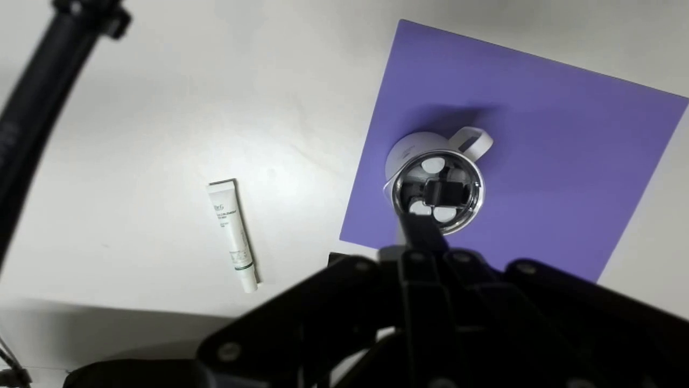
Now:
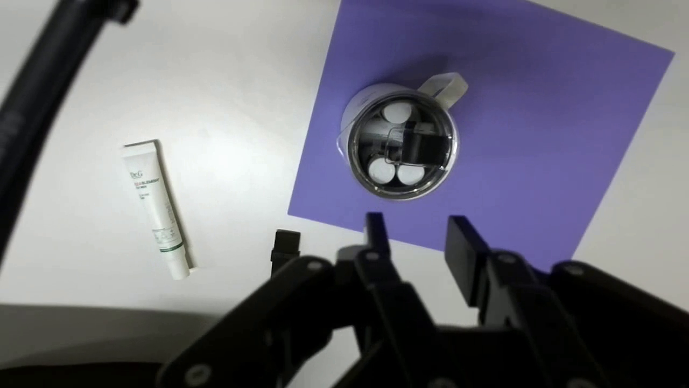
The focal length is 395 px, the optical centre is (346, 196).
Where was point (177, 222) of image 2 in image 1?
[249, 245]
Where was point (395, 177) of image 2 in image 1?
[431, 216]
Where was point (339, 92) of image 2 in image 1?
[385, 138]
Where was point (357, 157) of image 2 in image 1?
[399, 198]
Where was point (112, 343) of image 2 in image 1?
[193, 342]
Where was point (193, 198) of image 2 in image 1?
[262, 225]
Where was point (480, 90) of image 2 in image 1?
[508, 135]
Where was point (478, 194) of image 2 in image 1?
[507, 223]
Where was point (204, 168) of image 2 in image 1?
[272, 201]
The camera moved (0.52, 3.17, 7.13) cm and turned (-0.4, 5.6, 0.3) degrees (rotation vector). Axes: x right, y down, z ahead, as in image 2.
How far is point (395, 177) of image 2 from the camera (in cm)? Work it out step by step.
Same point in image 1: (431, 216)
Lens distortion: small
Without the rotation = (431, 216) rotated by (0.4, -5.6, -0.3) degrees = (391, 213)
Disparity in y = 213 - 177 = 36 px
Pixels from centre = 213 - 196 = 17 px
Depth = (focal length * move down - pixels from centre * move ahead) / disparity = (395 * 3.17 - 17 * 7.13) / 36 = (1252.15 - 121.21) / 36 = 1130.94 / 36 = 31.4 cm
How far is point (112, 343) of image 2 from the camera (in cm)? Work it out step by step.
Same point in image 1: (193, 342)
Lens distortion: small
Without the rotation = (193, 342) rotated by (0.4, -5.6, -0.3) degrees = (148, 346)
Disparity in x = 148 - 112 = 36 px
Pixels from centre = 148 - 346 = -198 px
Depth = (focal length * move right - pixels from centre * move ahead) / disparity = (395 * 0.52 - (-198) * 7.13) / 36 = (205.4 - (-1411.74)) / 36 = 1617.14 / 36 = 44.9 cm
